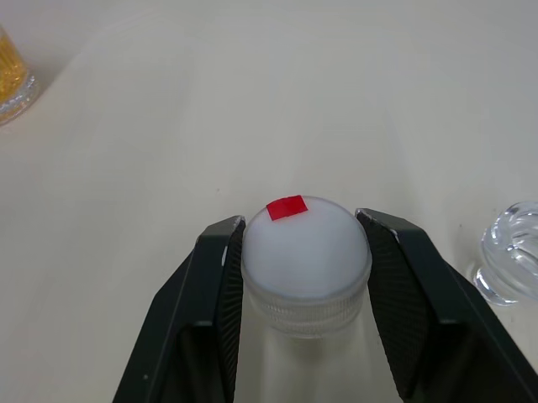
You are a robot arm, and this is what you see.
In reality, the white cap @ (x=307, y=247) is 0.032 m wide.
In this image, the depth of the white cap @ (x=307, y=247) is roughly 0.082 m.
